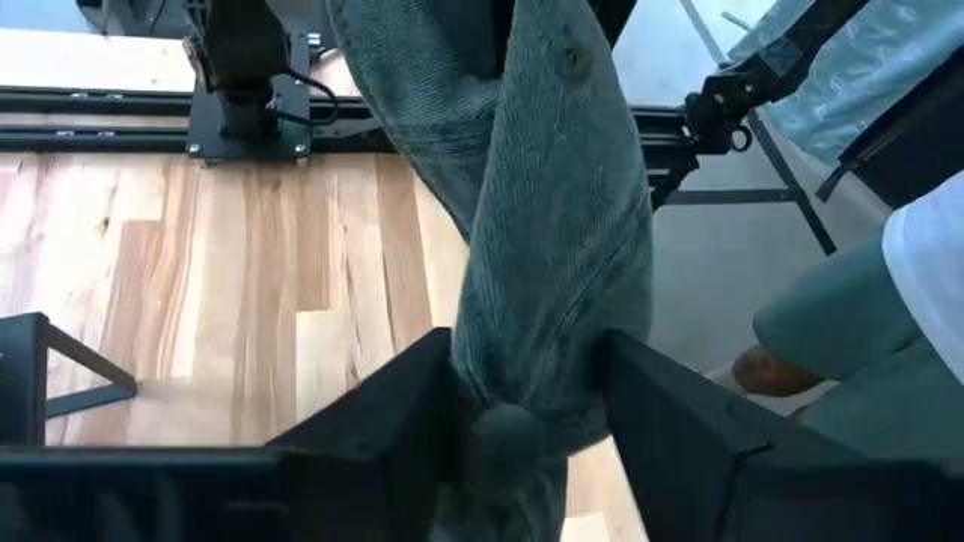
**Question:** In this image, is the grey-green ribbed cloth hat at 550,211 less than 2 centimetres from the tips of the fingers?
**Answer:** No.

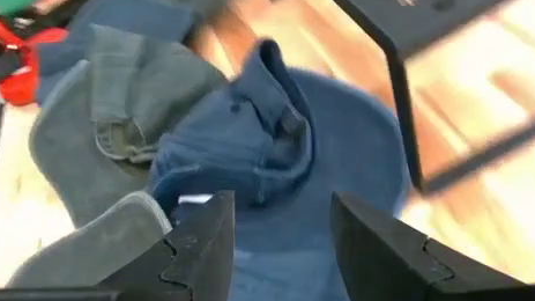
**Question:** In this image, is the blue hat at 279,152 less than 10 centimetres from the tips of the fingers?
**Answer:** No.

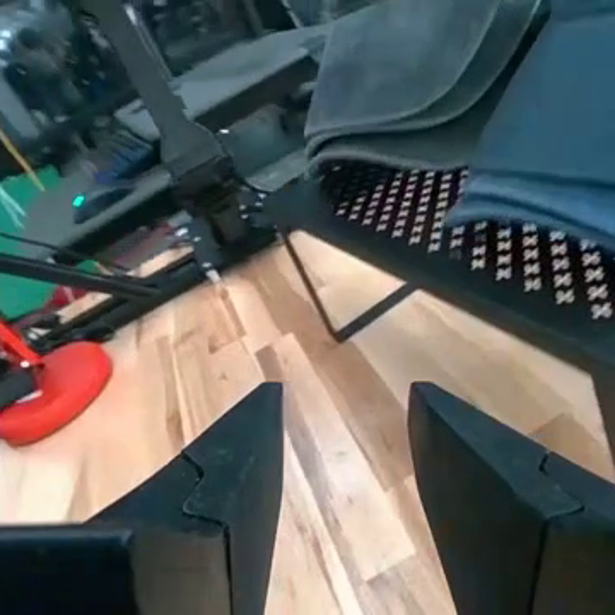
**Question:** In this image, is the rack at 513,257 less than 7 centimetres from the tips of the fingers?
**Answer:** No.

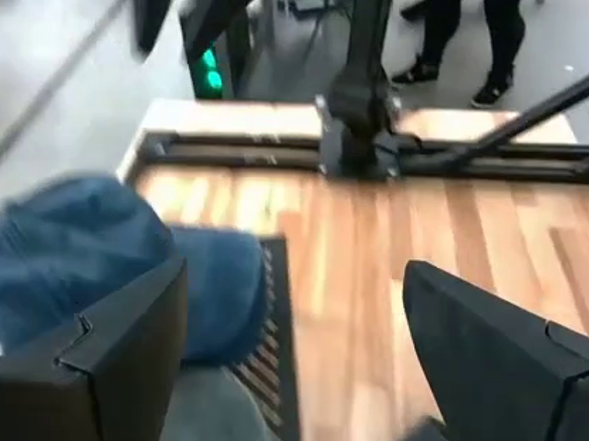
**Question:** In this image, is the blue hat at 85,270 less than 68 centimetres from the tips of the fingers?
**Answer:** Yes.

